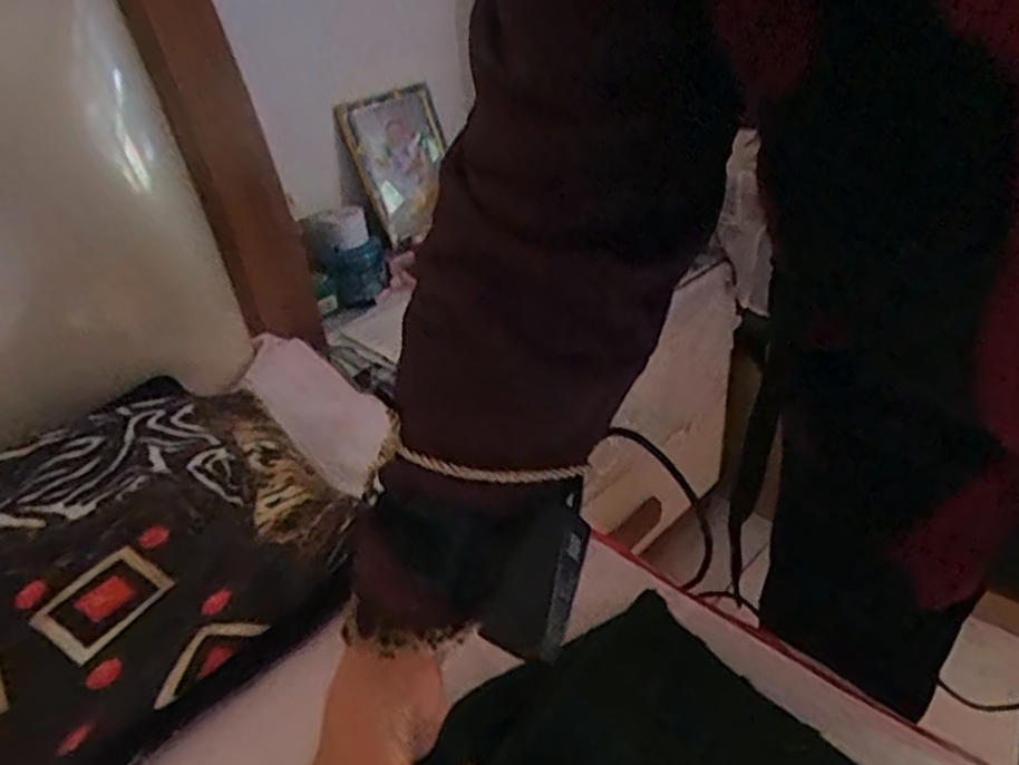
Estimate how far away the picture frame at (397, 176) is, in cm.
104.3
